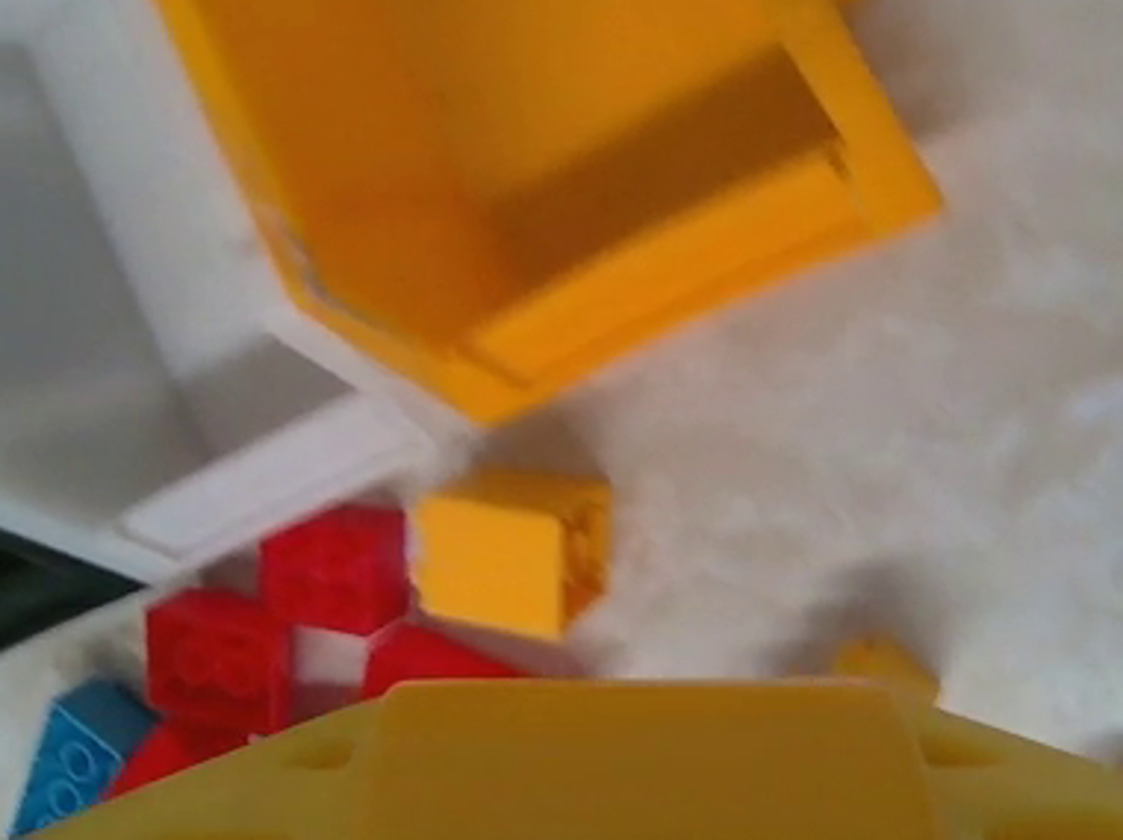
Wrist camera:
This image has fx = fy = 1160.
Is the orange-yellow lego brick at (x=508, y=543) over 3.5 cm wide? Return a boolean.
true
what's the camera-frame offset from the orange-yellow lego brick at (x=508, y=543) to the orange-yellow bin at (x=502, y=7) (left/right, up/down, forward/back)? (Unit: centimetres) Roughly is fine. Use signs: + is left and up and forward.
(0, 13, 1)
